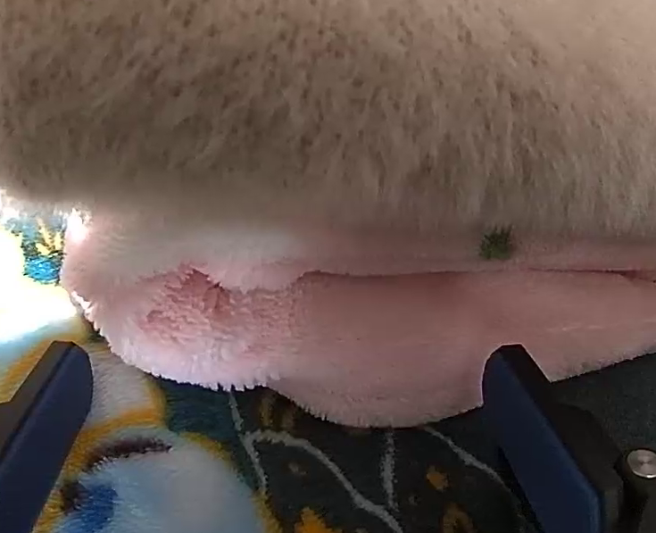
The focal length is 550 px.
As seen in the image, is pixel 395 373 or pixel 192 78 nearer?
pixel 192 78

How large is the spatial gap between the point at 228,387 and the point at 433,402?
0.046 m

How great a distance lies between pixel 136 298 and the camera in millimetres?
91

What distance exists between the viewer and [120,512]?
0.305ft

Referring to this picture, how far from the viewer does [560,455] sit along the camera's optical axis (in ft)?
0.272

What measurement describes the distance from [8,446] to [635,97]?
0.356 feet

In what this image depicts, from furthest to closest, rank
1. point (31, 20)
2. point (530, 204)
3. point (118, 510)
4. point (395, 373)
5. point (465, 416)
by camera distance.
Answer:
point (465, 416) > point (395, 373) > point (118, 510) > point (530, 204) > point (31, 20)

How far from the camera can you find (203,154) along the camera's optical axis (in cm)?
5.3

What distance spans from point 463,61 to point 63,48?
0.042m

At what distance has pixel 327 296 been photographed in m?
0.105

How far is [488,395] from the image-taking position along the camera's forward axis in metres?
0.114

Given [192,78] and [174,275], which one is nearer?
[192,78]

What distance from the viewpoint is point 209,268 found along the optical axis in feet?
0.298

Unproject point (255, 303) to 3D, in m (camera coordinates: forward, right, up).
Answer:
(0.100, -0.013, -0.007)

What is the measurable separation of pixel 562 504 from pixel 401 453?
48mm

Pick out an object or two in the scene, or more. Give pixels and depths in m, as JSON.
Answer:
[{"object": "beige plush garment", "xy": [376, 70], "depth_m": 0.054}, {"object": "folded pink fleece garment", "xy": [421, 329], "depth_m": 0.114}]

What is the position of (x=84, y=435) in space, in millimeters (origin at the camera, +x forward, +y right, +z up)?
(99, -48, -35)

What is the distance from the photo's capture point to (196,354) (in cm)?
9.8
